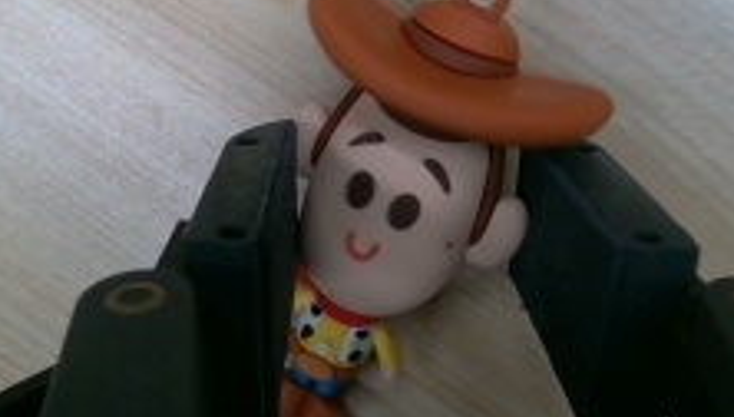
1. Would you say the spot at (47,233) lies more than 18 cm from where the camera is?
No
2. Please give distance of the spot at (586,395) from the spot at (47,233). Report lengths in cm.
~9 cm
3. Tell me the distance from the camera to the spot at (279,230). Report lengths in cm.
~8 cm
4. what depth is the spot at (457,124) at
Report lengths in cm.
~8 cm
